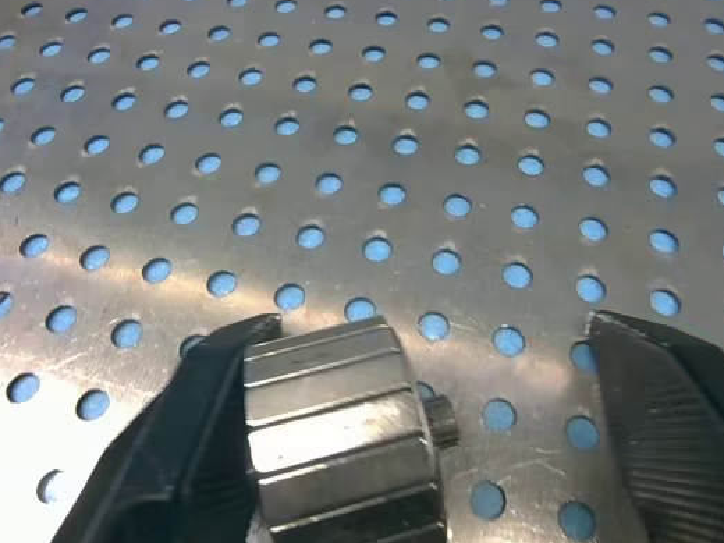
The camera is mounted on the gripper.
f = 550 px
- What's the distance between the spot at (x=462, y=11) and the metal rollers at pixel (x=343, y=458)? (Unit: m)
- Roughly 0.140 m.
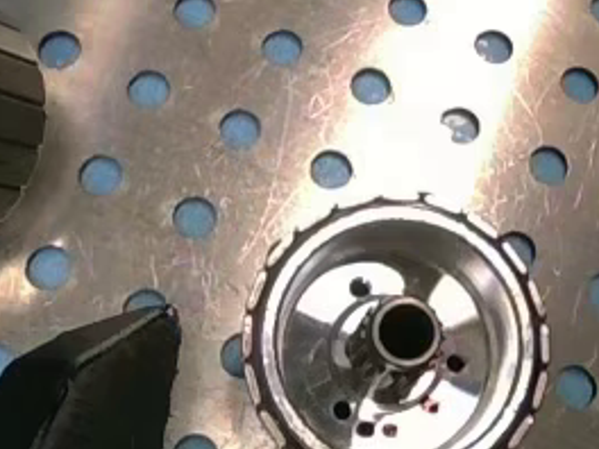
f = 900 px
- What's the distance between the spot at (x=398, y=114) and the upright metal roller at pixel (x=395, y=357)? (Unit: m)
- Roughly 0.047 m.
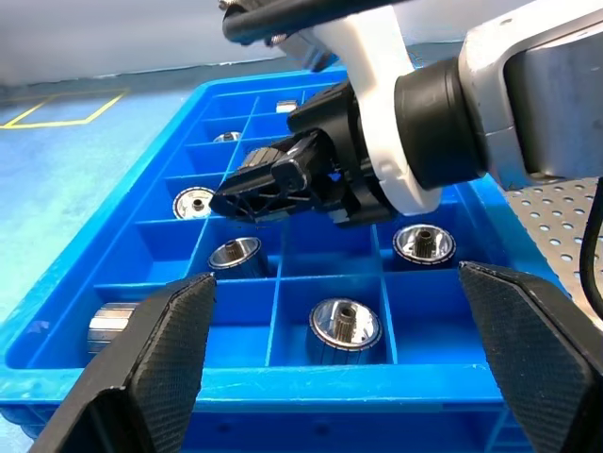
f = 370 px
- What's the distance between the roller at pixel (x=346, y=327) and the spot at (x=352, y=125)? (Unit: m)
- Roughly 0.089 m.
